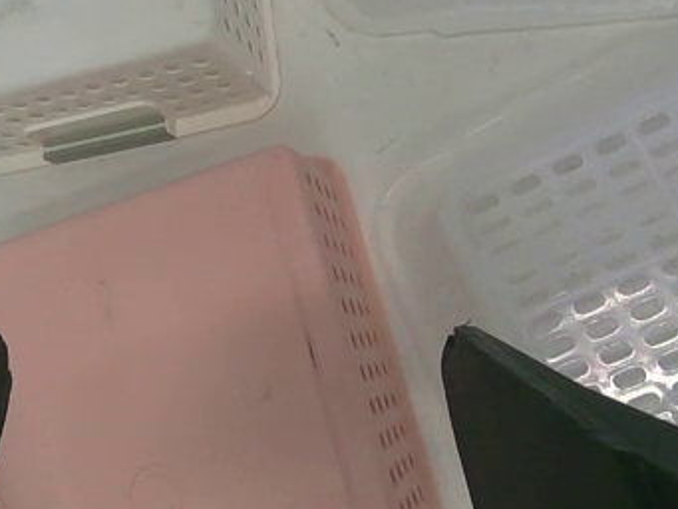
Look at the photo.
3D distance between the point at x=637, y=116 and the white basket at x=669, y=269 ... 73 mm.
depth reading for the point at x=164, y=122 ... 411 mm.
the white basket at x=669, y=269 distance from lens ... 372 mm.
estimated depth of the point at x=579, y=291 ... 379 mm.
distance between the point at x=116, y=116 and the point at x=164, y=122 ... 26 mm.
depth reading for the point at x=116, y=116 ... 402 mm.
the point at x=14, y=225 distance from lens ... 447 mm.
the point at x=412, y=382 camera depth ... 390 mm.
